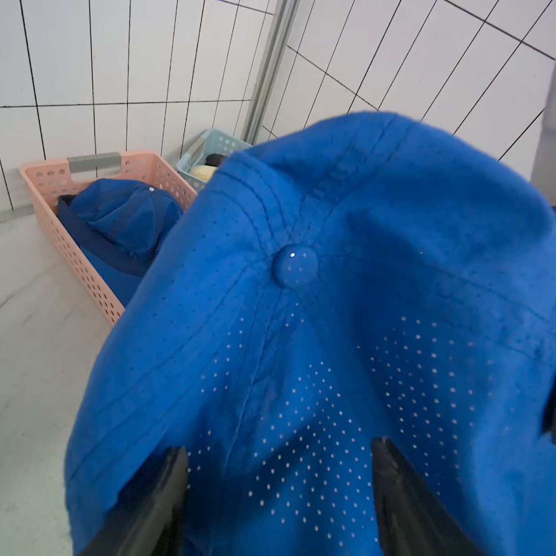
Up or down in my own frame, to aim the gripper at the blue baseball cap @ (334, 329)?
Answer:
Up.
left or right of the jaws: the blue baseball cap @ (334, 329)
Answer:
Right.
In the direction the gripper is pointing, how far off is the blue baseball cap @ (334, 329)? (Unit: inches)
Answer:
Approximately 1.1 in.
